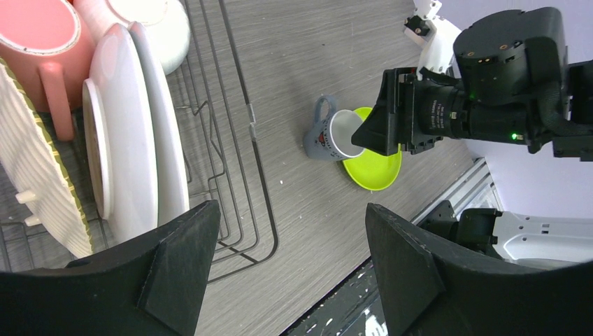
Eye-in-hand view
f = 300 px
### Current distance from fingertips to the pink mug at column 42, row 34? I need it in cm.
Roughly 23.2 centimetres.

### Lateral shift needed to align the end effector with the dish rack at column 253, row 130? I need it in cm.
Left by 5.9 centimetres.

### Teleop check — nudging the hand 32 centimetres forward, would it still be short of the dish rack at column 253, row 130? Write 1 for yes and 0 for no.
0

